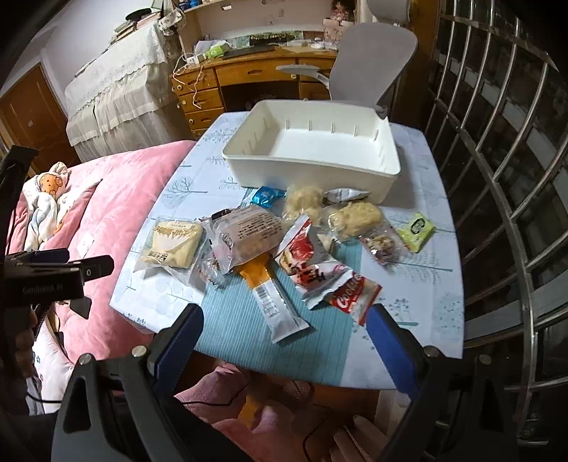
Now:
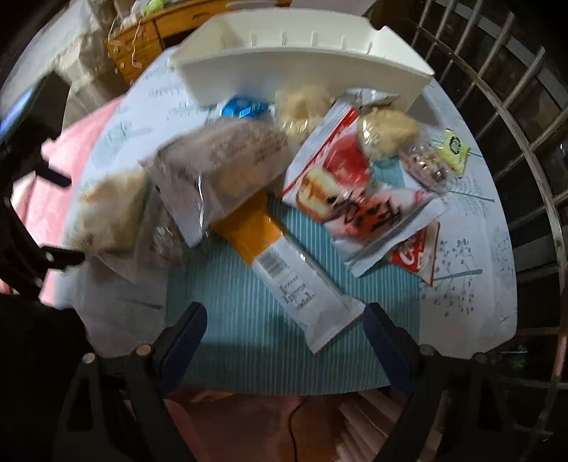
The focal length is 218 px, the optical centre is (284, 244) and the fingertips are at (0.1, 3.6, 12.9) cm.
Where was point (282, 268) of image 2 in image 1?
[266, 295]
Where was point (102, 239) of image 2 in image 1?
[169, 259]
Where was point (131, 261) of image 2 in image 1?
[186, 275]
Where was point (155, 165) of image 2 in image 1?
[210, 226]
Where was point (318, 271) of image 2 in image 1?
[285, 301]
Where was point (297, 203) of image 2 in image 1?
[279, 263]
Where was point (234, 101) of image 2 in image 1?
[261, 191]
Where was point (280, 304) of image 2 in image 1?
[262, 313]
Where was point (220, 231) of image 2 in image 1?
[239, 270]
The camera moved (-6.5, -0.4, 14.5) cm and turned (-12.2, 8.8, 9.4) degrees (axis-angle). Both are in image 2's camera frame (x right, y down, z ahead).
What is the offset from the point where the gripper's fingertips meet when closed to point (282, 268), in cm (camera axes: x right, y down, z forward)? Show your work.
Match in image 1: (266, 295)
Lens distortion: small
Corrected for the turn = (266, 295) rotated by (12.2, -8.8, -9.4) degrees = (237, 253)
Disparity in x = 237 − 282 = -45 px
Pixels from centre = 237 − 284 = -47 px
Depth = (focal length × move right − pixels from centre × move ahead) / disparity = (218 × (-6.5) − (-47) × 14.5) / (-45) = (-1417 − (-681.5)) / (-45) = -735.5 / (-45) = 16.3 cm
Right of the camera = (x − centre x) × depth / focal length = (282 − 284) × 16.3 / 218 = -0.1 cm
Down from the camera = (y − centre y) × depth / focal length = (268 − 244) × 16.3 / 218 = 1.8 cm
From the fingertips = (right, down, depth) − fingertips = (-0.1, 1.8, 16.3) − (0.1, 3.6, 12.9) = (-0.2, -1.8, 3.4) cm
Would the fingertips close on that exact spot? no
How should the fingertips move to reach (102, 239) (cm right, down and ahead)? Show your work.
Match in image 1: (169, 259)
Lens distortion: too large to triangulate
Depth by eye ≈ 16.2 cm
Right of the camera ≈ -18.3 cm
Down from the camera ≈ -0.5 cm
From the fingertips = (right, down, depth) − fingertips = (-18.3, -0.5, 16.2) − (0.1, 3.6, 12.9) = (-18.4, -4.1, 3.3) cm
Would the fingertips close on that exact spot? no
